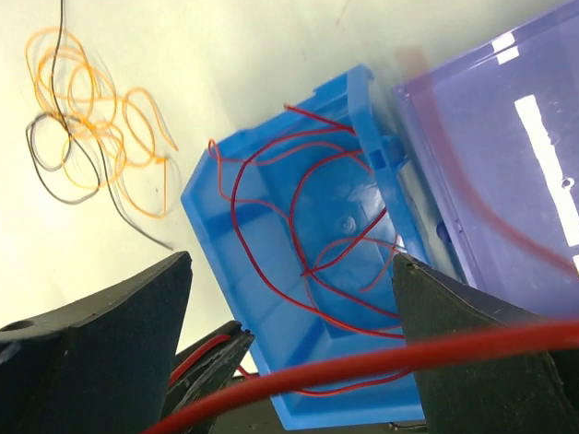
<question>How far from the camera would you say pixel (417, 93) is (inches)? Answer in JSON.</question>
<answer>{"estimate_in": 11.4}</answer>
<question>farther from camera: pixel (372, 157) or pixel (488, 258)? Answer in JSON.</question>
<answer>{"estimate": "pixel (488, 258)"}</answer>
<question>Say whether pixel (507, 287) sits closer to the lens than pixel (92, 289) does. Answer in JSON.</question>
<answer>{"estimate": true}</answer>
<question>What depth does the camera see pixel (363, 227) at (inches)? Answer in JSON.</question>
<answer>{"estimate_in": 13.2}</answer>
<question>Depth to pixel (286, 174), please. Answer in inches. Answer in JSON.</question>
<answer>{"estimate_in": 13.8}</answer>
